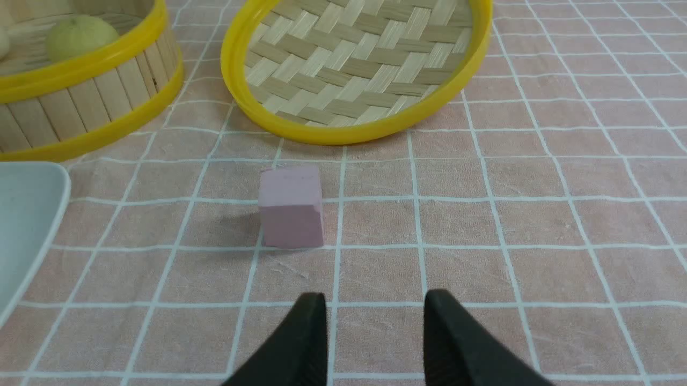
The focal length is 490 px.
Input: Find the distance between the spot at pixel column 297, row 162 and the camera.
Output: Roughly 341 millimeters.
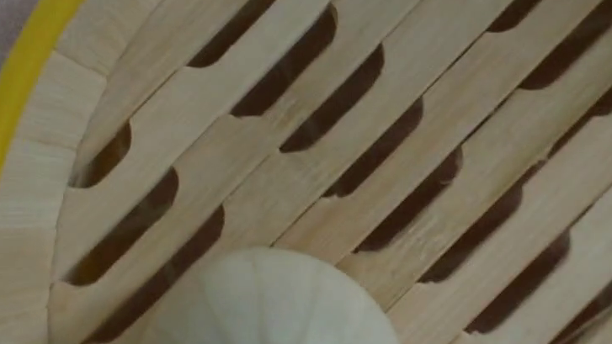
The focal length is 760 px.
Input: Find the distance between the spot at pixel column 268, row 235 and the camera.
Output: Roughly 171 millimeters.
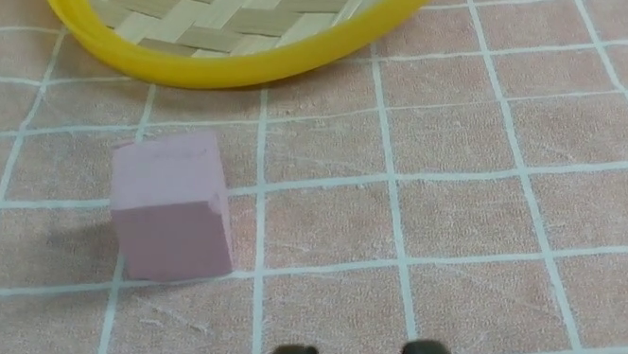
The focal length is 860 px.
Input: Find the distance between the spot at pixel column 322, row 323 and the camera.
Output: Roughly 265 millimeters.
